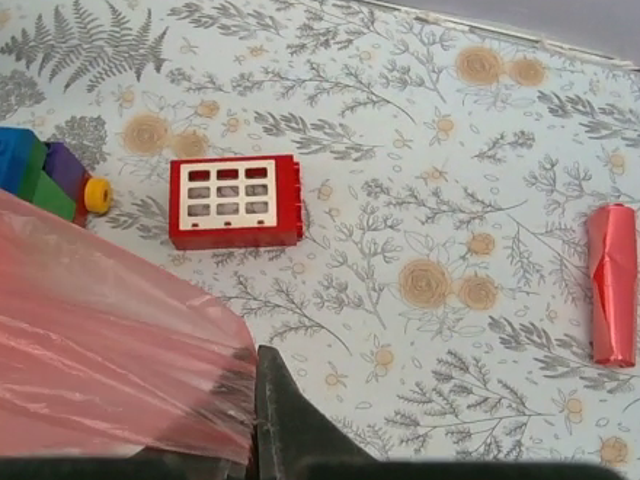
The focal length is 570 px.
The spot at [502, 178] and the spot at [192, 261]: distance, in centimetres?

25.7

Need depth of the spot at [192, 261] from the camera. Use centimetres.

44.7

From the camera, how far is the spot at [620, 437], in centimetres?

41.3

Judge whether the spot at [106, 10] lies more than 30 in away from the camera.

no

